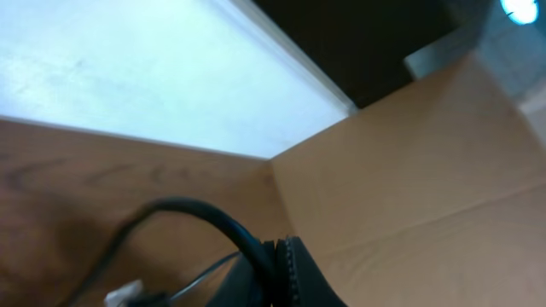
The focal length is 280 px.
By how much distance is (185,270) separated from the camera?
22.78 inches

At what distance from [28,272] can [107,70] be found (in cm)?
30.1

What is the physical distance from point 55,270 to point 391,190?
850mm

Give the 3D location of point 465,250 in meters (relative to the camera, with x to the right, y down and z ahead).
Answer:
(0.541, 0.275, 0.781)

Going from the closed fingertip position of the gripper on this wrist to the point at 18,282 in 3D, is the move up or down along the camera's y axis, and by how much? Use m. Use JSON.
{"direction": "down", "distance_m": 0.135}

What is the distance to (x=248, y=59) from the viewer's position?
508 millimetres

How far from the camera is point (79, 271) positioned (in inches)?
16.58

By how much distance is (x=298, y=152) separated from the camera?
1.063 metres

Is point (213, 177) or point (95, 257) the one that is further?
point (213, 177)

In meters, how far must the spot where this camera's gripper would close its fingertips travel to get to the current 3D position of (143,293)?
0.240

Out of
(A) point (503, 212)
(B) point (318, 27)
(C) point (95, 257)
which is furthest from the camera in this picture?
(A) point (503, 212)

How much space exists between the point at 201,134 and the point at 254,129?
15.9 cm

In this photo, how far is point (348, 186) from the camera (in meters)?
0.957

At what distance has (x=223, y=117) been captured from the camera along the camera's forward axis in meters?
0.679

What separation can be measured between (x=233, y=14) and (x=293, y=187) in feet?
2.442

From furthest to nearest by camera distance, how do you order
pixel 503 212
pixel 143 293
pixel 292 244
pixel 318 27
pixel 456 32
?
pixel 456 32, pixel 503 212, pixel 318 27, pixel 143 293, pixel 292 244

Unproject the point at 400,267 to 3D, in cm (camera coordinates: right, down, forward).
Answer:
(39.0, 35.3, 85.6)

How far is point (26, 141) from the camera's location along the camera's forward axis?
17.26 inches

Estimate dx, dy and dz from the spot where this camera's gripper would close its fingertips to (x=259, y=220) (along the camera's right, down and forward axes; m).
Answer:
(-0.049, 0.181, 0.798)

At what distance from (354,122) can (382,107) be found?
103 mm

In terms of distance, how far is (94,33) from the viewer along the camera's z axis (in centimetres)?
35.2

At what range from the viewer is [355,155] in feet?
3.140

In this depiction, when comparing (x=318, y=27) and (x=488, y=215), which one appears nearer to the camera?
(x=318, y=27)

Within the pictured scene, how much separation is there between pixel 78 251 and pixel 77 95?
9.78 inches

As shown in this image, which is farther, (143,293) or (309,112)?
(309,112)

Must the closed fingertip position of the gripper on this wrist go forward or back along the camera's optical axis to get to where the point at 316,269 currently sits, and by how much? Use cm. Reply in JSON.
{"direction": "back", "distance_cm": 2.4}

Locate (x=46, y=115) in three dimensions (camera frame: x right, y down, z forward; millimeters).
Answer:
(-381, -64, 457)
